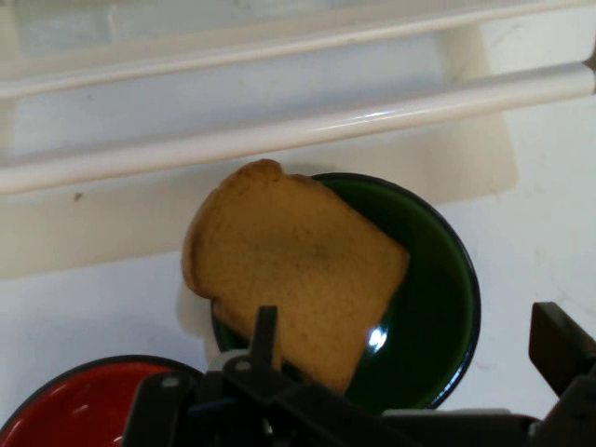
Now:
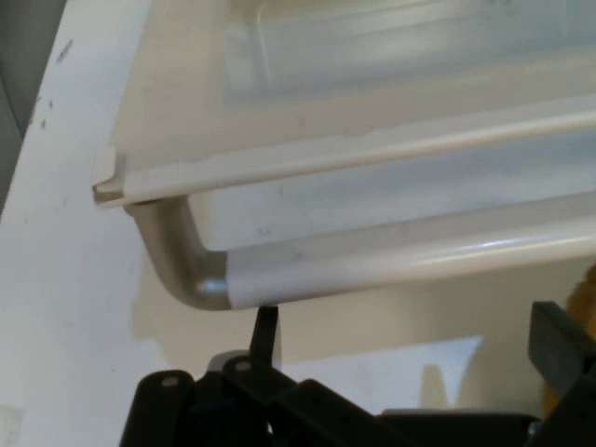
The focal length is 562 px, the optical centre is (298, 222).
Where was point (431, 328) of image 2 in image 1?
[166, 241]
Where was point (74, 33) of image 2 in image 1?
out of view
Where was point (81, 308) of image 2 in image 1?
out of view
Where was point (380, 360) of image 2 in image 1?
[126, 265]
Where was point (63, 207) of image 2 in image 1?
out of view
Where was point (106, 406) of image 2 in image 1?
out of view
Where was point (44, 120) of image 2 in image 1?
out of view
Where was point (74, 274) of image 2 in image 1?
out of view
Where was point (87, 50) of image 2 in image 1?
out of view
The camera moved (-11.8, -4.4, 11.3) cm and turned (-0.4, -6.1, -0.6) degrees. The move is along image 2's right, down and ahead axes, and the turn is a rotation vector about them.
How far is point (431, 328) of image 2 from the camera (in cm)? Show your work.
Match in image 1: (166, 241)
Lens distortion: small
Corrected for the turn = (166, 241) rotated by (0.4, 6.1, 0.6) degrees = (228, 236)
Shift in x = 228 - 431 = -203 px
Pixels from centre = 228 - 298 = -70 px
Depth = (focal length * move right - pixels from centre * move ahead) / shift = (562 * (-11.8) - (-70) * 11.3) / (-203) = (-6631.6 - (-791)) / (-203) = -5840.6 / (-203) = 28.8 cm
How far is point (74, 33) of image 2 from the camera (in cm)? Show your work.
Match in image 1: out of view, so can't triangulate
Depth by eye ≈ 38.3 cm
